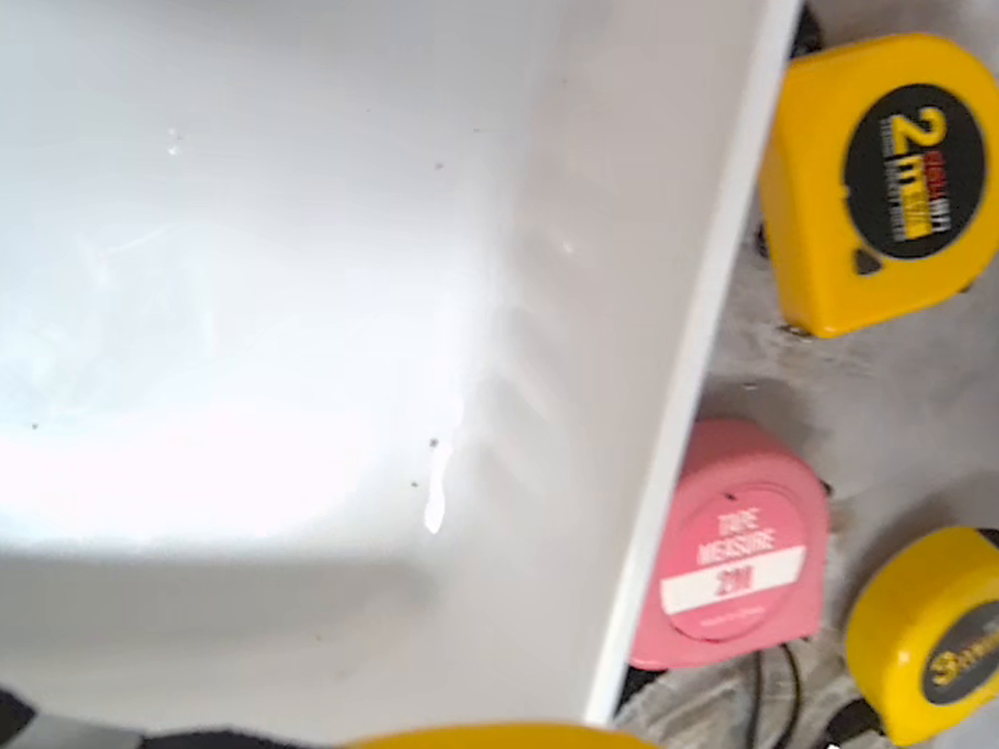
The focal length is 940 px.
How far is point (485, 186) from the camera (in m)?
0.198
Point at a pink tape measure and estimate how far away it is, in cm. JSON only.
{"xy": [734, 597], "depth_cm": 23.6}
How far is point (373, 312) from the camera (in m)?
0.198
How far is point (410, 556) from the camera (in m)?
0.222
